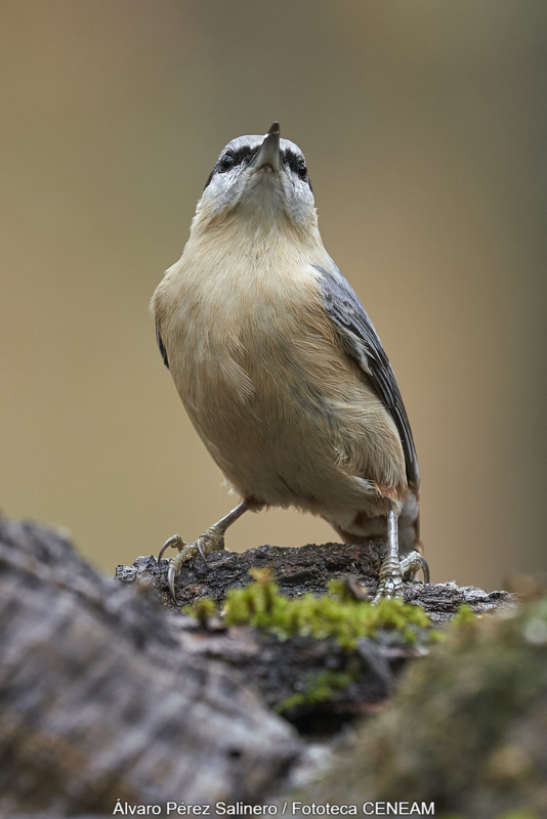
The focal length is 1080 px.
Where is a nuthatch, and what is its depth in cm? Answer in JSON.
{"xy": [287, 363], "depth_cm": 24.6}
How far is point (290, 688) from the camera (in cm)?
16.4
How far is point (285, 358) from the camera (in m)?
0.24
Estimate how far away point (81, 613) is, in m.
0.15
